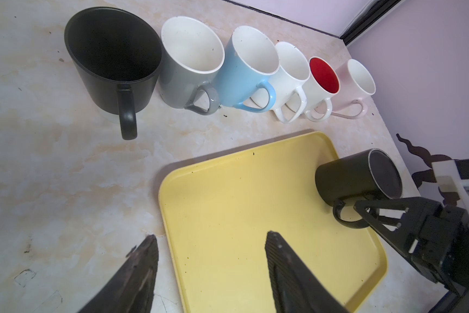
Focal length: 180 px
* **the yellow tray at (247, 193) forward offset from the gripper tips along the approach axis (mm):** 163
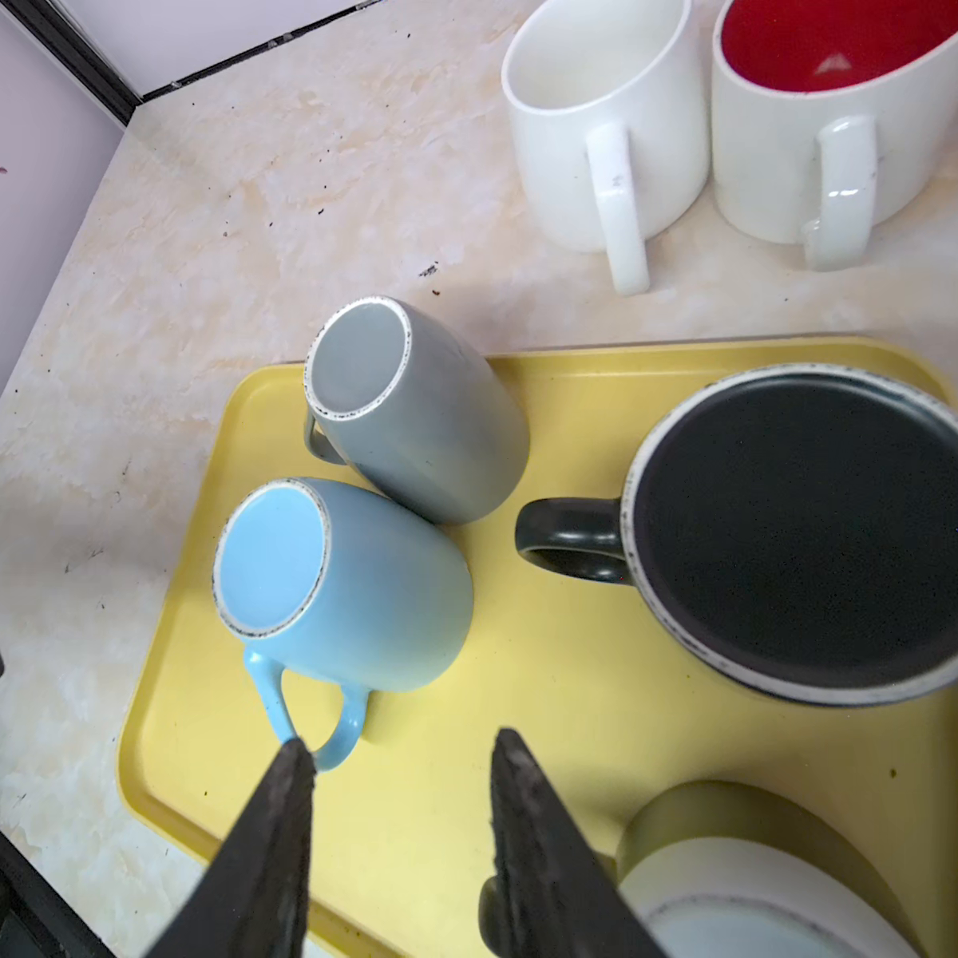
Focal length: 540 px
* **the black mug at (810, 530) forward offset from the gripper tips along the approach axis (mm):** 48
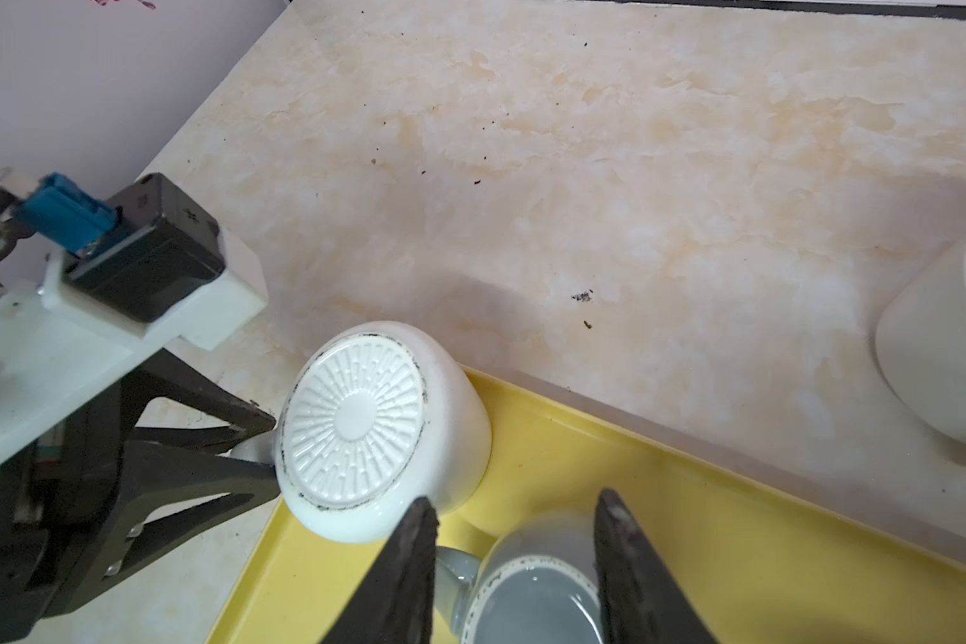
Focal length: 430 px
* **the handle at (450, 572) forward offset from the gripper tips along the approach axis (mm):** 46
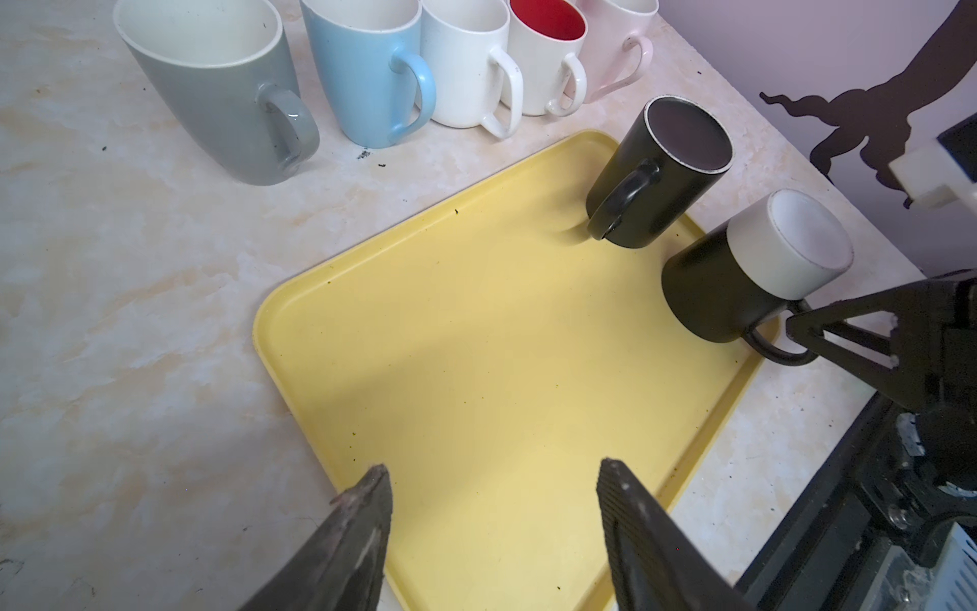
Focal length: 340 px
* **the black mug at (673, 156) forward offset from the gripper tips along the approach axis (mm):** 202
